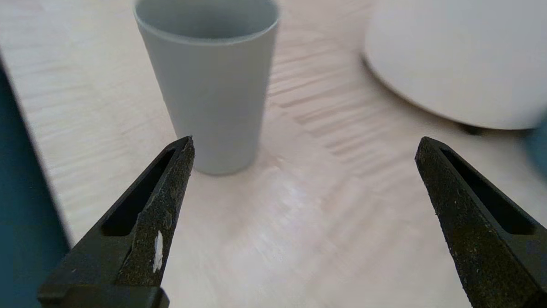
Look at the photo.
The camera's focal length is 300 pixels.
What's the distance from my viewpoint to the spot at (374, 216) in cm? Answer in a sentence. The spot at (374, 216) sits about 21.2 centimeters away.
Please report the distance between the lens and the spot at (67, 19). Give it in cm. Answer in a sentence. The camera is 36.8 centimeters from the spot at (67, 19).
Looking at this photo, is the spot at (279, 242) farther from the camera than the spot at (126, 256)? yes
